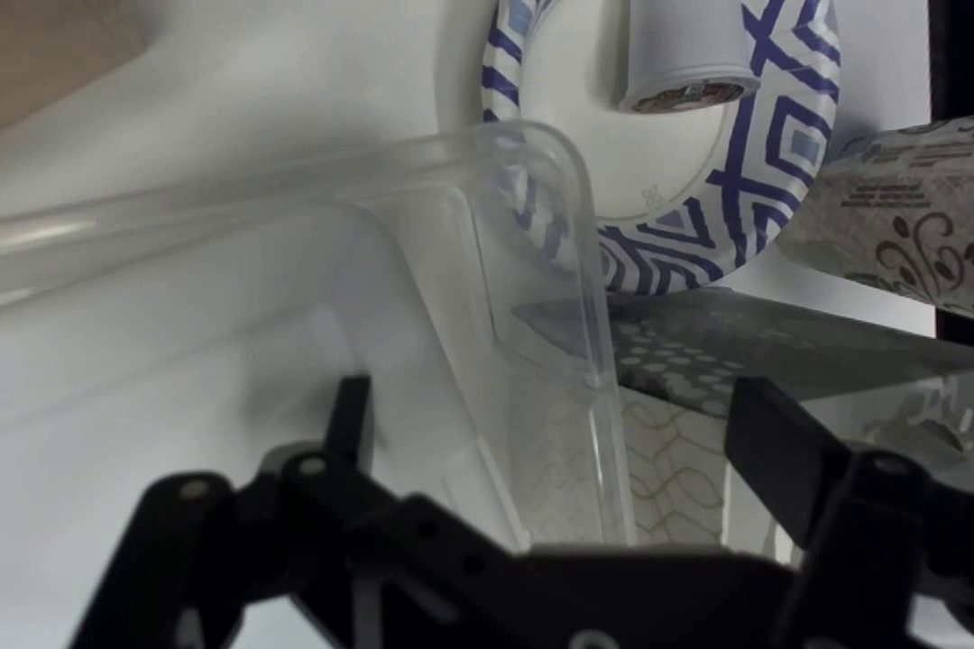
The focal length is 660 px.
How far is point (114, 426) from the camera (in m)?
0.145
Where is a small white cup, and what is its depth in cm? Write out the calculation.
Location: (688, 45)
Edges: (628, 56), (750, 56)
Apparent span = 750 − 628 = 122 px
True span ≈ 4.3 cm
Depth = focal length × true span ÷ apparent span = 660 × 4.3 ÷ 122 = 23.3 cm
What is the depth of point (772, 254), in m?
0.320
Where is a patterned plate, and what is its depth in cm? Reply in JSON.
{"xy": [654, 172], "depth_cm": 28.9}
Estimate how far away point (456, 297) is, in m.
0.268
